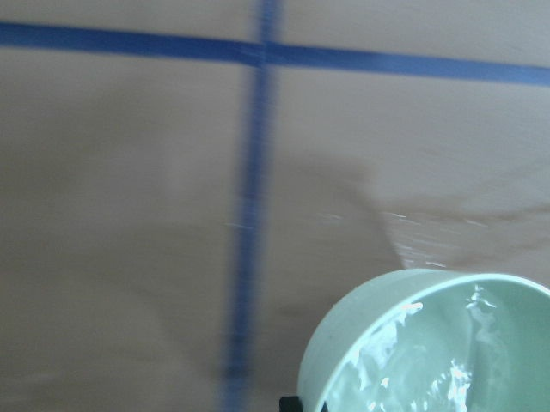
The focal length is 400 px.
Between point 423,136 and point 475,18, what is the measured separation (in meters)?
0.06

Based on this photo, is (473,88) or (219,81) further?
(473,88)

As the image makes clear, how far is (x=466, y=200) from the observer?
21.5cm

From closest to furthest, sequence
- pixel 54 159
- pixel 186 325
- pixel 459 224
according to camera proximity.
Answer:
pixel 54 159 → pixel 186 325 → pixel 459 224

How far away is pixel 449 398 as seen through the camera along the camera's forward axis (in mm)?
184

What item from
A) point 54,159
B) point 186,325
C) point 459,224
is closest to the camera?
point 54,159

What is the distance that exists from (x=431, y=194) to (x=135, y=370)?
6.73 inches

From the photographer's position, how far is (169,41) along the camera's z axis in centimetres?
17.0

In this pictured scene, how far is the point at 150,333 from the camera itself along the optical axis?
0.19 metres

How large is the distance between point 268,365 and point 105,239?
0.10 metres

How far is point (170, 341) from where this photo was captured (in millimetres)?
189

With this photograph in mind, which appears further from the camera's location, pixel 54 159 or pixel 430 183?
pixel 430 183

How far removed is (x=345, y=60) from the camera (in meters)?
0.19

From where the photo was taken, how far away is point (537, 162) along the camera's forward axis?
0.22m

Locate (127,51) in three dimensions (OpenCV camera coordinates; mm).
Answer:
(-62, -66, 167)

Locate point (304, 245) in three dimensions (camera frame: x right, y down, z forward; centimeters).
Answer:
(1.4, 1.8, 19.7)

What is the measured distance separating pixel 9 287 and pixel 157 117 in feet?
0.32

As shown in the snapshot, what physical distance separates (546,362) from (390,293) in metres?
0.08

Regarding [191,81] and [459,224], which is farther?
[459,224]

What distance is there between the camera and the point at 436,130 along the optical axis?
0.20 meters

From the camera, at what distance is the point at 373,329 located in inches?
5.43

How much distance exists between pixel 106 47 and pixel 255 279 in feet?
0.40

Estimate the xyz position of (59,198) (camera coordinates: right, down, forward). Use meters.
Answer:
(-0.091, -0.004, 0.169)
